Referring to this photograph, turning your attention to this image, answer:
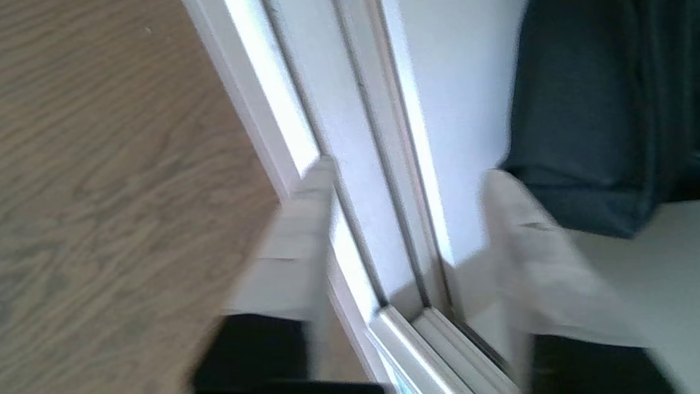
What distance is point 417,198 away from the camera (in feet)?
1.07

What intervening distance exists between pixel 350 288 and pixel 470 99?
0.17 meters

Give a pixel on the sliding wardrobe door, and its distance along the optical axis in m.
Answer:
[421, 352], 0.320 m

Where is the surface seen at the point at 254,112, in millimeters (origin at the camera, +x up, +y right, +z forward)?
(55, -62, 279)

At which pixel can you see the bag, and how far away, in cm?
(619, 95), 23.9 cm

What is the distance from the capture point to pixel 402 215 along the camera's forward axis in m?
0.33

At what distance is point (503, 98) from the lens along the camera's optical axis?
317 millimetres

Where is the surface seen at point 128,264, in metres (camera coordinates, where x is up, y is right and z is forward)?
(-0.050, -0.163, 0.317)

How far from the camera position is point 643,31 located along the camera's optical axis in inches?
9.22

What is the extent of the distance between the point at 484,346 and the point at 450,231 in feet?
0.38

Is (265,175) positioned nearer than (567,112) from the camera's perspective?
No

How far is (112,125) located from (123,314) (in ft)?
0.49

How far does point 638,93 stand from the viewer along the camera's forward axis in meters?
0.24

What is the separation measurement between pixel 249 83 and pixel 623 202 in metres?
0.25

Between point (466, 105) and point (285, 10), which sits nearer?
point (285, 10)

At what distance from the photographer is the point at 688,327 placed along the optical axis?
1.069 ft

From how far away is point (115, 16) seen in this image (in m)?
0.25

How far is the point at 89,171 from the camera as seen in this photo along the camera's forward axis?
0.919 ft
